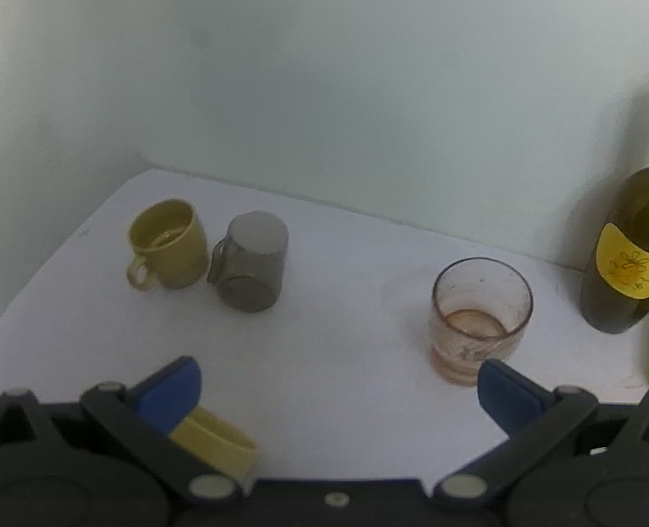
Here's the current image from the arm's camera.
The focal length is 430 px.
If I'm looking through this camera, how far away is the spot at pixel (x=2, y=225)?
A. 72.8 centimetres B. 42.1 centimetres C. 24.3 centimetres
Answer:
A
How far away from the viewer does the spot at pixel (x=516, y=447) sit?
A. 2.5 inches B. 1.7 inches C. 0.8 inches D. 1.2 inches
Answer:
A
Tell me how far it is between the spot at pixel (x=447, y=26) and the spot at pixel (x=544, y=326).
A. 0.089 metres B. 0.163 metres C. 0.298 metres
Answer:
C
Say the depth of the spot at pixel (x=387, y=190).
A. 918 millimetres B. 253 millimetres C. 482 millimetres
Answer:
C
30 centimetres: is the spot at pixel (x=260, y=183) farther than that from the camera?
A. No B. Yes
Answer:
B
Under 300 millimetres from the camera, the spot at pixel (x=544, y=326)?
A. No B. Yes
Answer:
A
